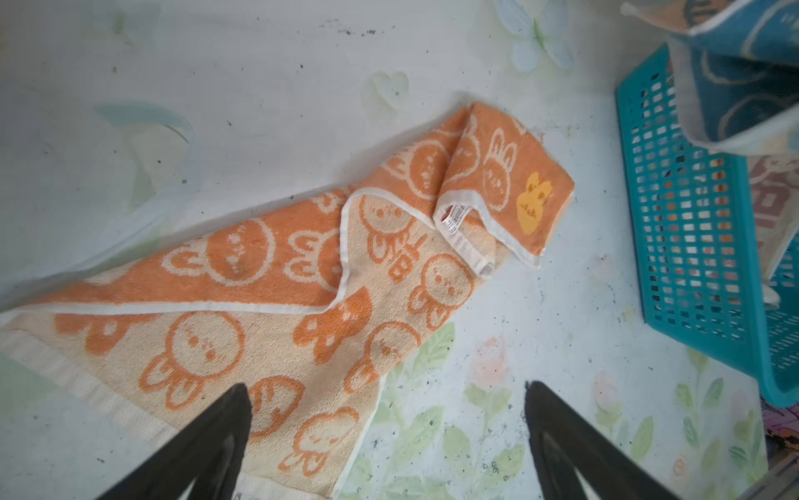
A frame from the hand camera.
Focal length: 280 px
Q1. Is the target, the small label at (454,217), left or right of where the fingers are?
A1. right

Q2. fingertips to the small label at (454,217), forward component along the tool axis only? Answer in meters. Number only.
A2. 0.170

